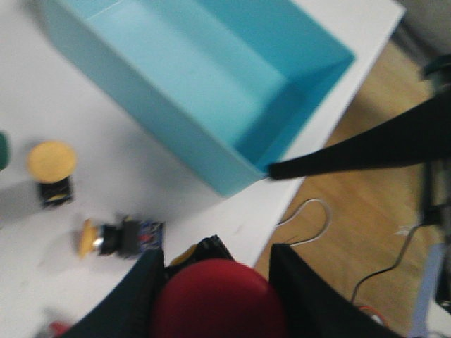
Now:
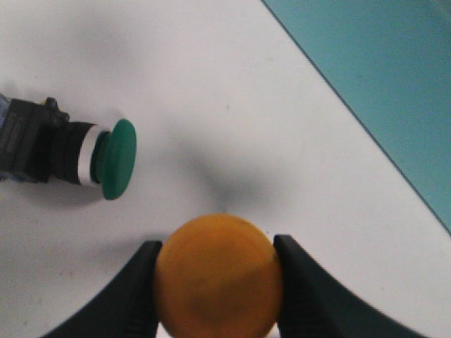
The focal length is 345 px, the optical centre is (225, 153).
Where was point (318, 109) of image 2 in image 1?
[115, 109]
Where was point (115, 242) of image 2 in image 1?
[11, 188]
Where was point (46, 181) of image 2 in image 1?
out of view
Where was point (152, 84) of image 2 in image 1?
[18, 109]
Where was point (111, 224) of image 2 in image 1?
[7, 180]
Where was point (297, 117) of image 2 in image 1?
[104, 114]
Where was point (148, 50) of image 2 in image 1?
[13, 93]
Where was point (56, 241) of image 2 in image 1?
out of view
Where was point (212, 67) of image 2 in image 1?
[52, 97]
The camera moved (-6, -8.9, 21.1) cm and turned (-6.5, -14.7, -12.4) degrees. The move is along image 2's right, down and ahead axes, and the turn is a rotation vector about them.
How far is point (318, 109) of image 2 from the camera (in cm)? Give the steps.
Same point in image 1: (115, 109)
Lens distortion: small
Without the rotation = (115, 109) rotated by (6.5, 14.7, 12.4) degrees = (221, 58)
Parallax in x = 221 − 318 = -97 px
Pixels from centre = 221 − 225 = -4 px
Depth = (focal length × move right − pixels from centre × move ahead) ÷ parallax = (345 × (-6) − (-4) × 21.1) ÷ (-97) = (-2070 − (-84.4)) ÷ (-97) = -1985.6 ÷ (-97) = 20.5 cm
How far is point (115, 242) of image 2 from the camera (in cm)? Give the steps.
Same point in image 1: (11, 188)
Lens distortion: small
Without the rotation = (11, 188) rotated by (6.5, 14.7, 12.4) degrees = (120, 114)
Parallax in y = 114 − 242 = -128 px
Pixels from centre = 114 − 153 = -39 px
Depth = (focal length × move down − pixels from centre × move ahead) ÷ parallax = (345 × (-8.9) − (-39) × 21.1) ÷ (-128) = (-3070.5 − (-822.9)) ÷ (-128) = -2247.6 ÷ (-128) = 17.6 cm
